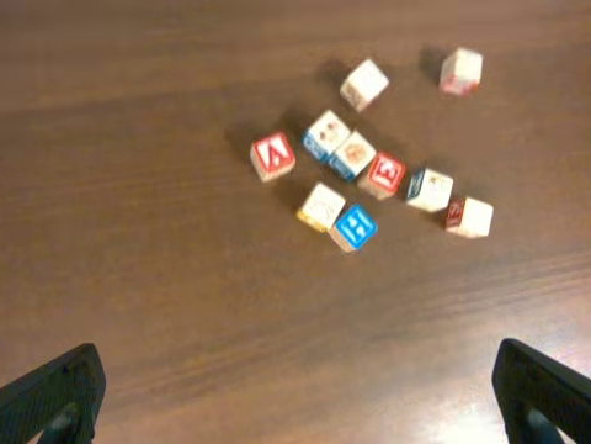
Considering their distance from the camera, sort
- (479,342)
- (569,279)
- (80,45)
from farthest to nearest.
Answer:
(569,279) → (479,342) → (80,45)

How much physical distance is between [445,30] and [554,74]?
14.9 cm

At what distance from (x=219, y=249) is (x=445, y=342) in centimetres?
24.0

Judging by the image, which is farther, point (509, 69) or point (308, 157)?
point (509, 69)

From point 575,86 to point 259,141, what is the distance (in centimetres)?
40.1

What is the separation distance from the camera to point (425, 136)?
42.5cm

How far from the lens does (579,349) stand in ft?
1.39

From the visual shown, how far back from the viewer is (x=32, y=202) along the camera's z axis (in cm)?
34.3

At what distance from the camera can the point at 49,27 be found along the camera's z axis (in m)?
0.37

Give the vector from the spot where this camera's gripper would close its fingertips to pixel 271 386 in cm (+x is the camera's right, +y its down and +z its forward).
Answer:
(-2.2, 11.4, 26.3)

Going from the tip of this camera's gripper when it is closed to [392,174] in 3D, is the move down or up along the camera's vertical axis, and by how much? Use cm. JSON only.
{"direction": "up", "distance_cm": 7.9}

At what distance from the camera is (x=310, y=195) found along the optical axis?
359mm

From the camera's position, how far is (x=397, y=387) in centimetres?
38.0

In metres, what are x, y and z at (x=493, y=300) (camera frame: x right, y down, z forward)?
(0.207, 0.082, 0.413)

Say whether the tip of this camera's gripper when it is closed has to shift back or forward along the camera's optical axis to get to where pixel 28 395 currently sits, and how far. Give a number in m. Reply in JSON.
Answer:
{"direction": "back", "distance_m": 0.025}

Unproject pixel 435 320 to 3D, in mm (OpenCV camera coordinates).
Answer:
(140, 98, 397)

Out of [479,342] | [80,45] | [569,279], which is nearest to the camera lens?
[80,45]

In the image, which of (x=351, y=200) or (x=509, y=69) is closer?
(x=351, y=200)

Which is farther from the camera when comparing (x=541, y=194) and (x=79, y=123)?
(x=541, y=194)

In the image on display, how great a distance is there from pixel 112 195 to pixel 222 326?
15.1 cm

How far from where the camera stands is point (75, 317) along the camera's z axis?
0.34 meters

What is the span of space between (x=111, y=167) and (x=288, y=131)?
168mm

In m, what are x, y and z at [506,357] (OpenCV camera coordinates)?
(0.048, 0.031, 0.090)

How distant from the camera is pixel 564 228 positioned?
0.44m

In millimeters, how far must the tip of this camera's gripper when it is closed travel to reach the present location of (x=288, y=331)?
281

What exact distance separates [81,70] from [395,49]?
317mm

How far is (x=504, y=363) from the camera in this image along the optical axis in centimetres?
9.0
